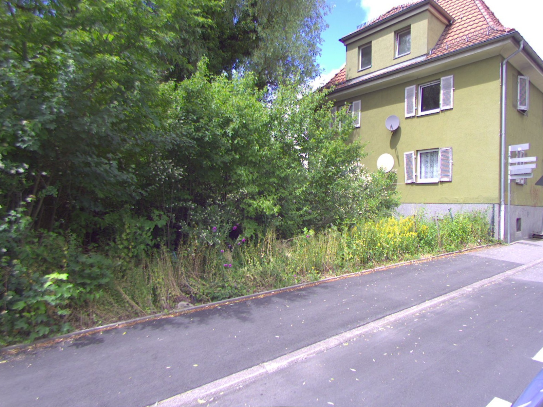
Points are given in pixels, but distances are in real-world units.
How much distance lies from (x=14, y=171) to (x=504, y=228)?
44.2ft

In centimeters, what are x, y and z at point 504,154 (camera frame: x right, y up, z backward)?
(819, 165, -1151)

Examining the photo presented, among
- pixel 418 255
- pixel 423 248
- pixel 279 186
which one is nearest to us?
pixel 279 186

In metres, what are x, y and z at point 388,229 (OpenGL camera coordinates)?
(2.94, -0.62, -8.34)

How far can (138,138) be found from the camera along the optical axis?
4978 mm

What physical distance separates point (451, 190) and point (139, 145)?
11732 millimetres

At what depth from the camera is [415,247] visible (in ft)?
28.3

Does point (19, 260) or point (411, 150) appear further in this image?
point (411, 150)

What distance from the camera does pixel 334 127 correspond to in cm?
731

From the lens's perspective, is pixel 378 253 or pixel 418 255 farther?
pixel 418 255

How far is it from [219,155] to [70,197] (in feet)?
8.14

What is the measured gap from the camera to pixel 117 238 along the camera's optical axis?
5067 mm

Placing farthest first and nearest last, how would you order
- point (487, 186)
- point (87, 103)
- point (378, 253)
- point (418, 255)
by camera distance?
point (487, 186), point (418, 255), point (378, 253), point (87, 103)

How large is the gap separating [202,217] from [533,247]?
1084cm

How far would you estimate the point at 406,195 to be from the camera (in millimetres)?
14363

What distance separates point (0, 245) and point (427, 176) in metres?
13.9

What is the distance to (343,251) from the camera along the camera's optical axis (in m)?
7.43

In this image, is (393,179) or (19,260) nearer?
(19,260)

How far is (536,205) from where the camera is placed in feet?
46.6

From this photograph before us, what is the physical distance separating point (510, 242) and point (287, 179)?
9.25 metres

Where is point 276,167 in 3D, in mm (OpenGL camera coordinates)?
(101, 725, -7032)

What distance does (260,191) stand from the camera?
737 centimetres

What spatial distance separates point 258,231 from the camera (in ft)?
21.7
